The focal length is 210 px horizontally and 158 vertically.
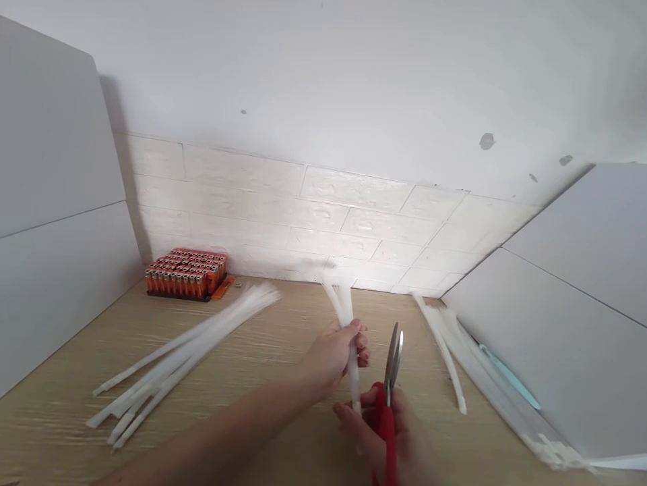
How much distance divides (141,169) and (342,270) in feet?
1.566

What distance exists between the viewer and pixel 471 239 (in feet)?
1.597

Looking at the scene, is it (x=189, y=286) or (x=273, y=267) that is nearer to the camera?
(x=189, y=286)

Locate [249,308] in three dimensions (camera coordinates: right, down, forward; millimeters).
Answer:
(-143, 166, 395)

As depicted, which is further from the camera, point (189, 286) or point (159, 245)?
point (159, 245)

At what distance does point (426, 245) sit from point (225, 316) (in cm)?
44.5

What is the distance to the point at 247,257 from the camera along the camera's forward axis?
1.589 ft

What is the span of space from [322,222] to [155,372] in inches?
15.49

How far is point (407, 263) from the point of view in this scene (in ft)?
1.695

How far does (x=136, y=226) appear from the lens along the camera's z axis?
41.0 centimetres

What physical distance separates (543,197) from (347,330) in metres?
0.491

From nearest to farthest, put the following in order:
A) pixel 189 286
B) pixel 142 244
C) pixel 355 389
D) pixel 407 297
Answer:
pixel 355 389 < pixel 189 286 < pixel 142 244 < pixel 407 297

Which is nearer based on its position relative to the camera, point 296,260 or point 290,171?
point 290,171

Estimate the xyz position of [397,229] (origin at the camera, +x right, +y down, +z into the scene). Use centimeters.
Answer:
(15.2, -3.8, 45.4)

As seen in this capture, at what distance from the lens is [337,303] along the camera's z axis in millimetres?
345

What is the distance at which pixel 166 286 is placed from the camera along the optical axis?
1.255 feet

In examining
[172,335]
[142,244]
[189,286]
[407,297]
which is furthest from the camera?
[407,297]

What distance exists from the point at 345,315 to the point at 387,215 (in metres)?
0.261

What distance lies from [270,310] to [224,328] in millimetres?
101

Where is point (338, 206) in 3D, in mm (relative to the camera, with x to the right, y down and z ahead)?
(29, -94, 414)

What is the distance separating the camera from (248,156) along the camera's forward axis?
0.341 meters

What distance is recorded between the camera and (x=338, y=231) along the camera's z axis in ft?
1.482

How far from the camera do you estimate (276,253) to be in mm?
481
